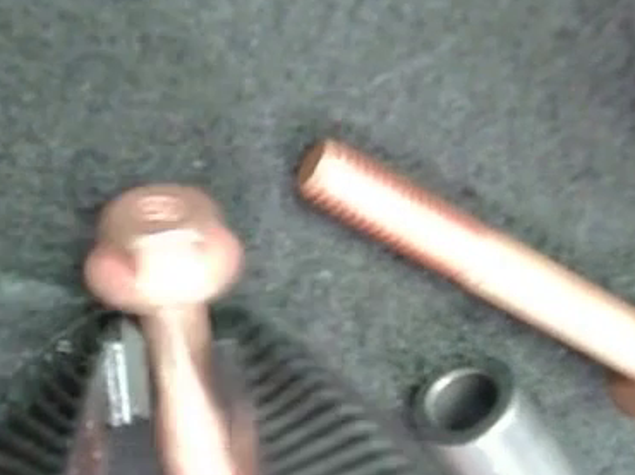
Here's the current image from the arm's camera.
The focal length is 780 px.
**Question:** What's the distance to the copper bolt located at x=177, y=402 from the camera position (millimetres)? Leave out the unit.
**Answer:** 104

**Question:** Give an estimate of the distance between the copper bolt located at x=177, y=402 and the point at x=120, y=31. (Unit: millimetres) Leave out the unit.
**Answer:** 49

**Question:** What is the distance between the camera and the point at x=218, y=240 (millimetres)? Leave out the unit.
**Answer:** 99

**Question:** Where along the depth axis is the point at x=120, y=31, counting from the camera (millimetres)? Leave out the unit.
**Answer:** 93

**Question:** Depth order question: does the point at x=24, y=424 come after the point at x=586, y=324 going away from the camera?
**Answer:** Nope

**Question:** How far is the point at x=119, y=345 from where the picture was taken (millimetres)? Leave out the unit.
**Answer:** 103

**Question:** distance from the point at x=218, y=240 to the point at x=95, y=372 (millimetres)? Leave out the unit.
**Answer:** 24

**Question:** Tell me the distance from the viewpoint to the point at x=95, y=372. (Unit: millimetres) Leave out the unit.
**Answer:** 100

